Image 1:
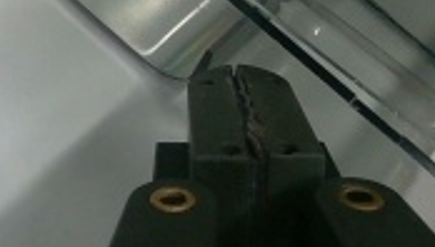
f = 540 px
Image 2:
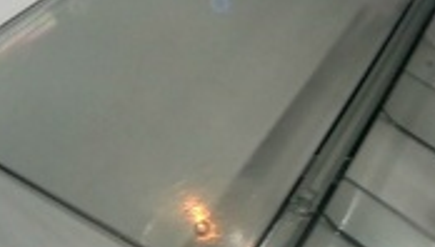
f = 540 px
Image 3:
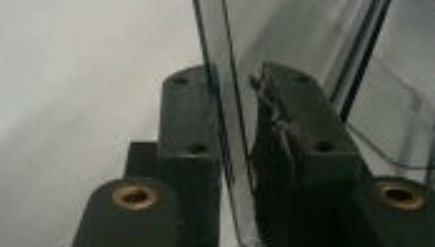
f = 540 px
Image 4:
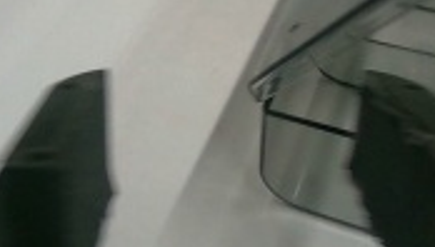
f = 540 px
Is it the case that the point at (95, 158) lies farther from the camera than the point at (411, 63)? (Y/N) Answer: N
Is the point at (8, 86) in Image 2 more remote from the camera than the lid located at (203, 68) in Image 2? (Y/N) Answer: N
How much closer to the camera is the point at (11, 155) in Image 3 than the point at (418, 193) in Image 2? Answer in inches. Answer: 2.4
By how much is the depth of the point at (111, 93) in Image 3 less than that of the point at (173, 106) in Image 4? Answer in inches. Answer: 1.5
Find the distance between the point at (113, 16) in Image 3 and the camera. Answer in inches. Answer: 7.6
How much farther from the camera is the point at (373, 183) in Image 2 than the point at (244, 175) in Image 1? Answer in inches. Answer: 4.9
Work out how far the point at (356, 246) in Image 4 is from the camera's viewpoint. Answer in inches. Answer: 6.9
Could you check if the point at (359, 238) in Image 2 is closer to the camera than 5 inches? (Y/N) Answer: N
